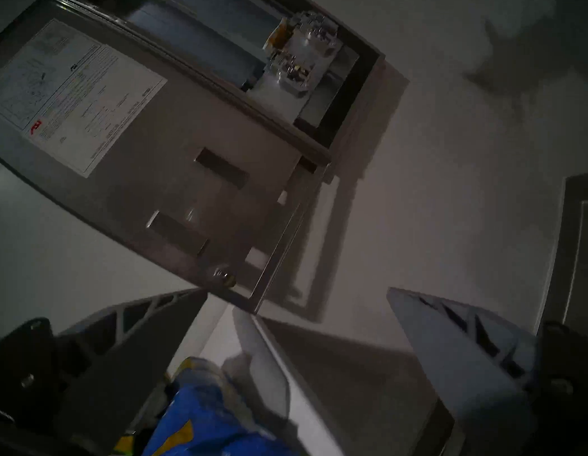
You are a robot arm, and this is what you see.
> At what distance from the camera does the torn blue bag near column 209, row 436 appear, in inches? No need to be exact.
7
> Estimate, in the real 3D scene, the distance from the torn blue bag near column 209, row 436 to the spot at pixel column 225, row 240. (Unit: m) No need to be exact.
0.28
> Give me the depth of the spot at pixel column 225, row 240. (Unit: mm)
421
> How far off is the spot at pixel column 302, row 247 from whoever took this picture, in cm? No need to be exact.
52
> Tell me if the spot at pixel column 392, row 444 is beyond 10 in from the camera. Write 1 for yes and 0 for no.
1
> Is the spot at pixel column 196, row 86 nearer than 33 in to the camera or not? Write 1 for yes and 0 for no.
1
